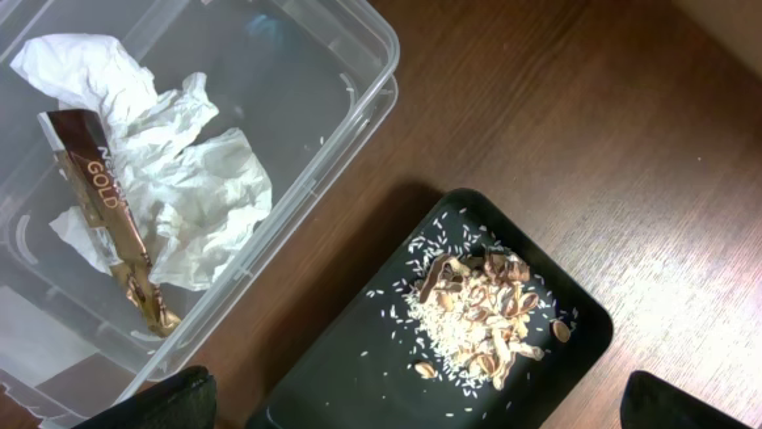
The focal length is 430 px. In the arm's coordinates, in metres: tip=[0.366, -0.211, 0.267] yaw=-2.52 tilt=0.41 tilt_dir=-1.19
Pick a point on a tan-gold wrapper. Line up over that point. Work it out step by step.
Tan-gold wrapper: pixel (71, 126)
Spot straight below the gripper: (385, 270)
Offset right in the image ≈ -0.208 m
Offset up in the image ≈ 0.098 m
Image right, in the arm's axes = (cos(yaw), sin(yaw)) = (cos(-2.52), sin(-2.52)) = (-0.813, -0.582)
Image up, in the arm's axes = (-sin(yaw), cos(yaw)) = (0.582, -0.813)
Move = offset right × image right + offset up × image up = -0.208 × (-0.813, -0.582) + 0.098 × (0.582, -0.813) = (0.226, 0.041) m
Target = tip + move = (0.366, -0.211) + (0.226, 0.041) = (0.592, -0.170) m
Length of the move = √(0.226² + 0.041²) = 0.230 m
Already lined up (within 0.02 m)? 0.230 ≥ 0.02, so no
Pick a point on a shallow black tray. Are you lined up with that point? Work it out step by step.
Shallow black tray: pixel (336, 412)
Spot straight below the gripper: (385, 270)
Offset right in the image ≈ -0.041 m
Offset up in the image ≈ -0.128 m
Image right, in the arm's axes = (cos(yaw), sin(yaw)) = (cos(-2.52), sin(-2.52)) = (-0.813, -0.582)
Image up, in the arm's axes = (-sin(yaw), cos(yaw)) = (0.582, -0.813)
Move = offset right × image right + offset up × image up = -0.041 × (-0.813, -0.582) + (-0.128) × (0.582, -0.813) = (-0.041, 0.128) m
Target = tip + move = (0.366, -0.211) + (-0.041, 0.128) = (0.325, -0.083) m
Length of the move = √((-0.041)² + 0.128²) = 0.134 m
Lined up (within 0.02 m)? 0.134 ≥ 0.02, so no
